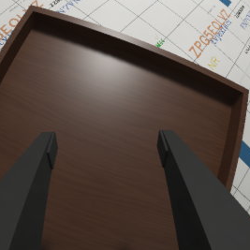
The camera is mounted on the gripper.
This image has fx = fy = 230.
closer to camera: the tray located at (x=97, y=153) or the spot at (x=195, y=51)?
the tray located at (x=97, y=153)
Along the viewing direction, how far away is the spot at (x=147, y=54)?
roughly 0.224 meters
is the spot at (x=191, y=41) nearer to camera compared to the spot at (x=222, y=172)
no
